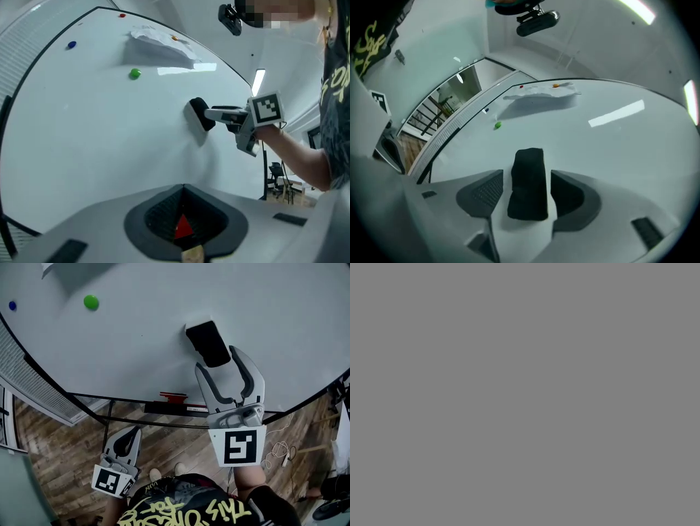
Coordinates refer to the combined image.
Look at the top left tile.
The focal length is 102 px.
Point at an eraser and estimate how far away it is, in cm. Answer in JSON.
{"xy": [199, 112], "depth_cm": 31.1}
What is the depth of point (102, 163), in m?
0.185
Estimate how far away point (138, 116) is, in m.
0.249
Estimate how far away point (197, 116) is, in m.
0.318
